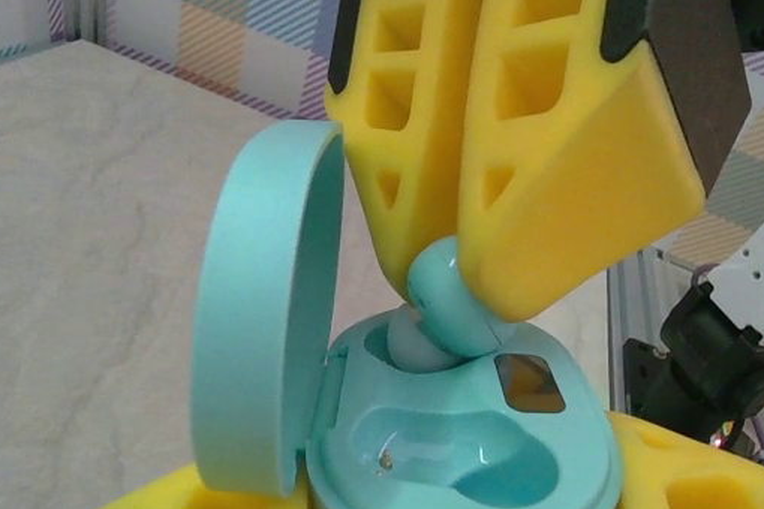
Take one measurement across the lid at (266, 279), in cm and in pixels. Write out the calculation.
Real size ≈ 4.0 cm
Edges: (243, 490), (284, 121)
Size in pixels = √((284 - 243)² + (490 - 121)²) = 371 px
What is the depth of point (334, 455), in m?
0.065
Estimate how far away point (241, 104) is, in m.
0.793
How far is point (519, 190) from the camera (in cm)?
7.4
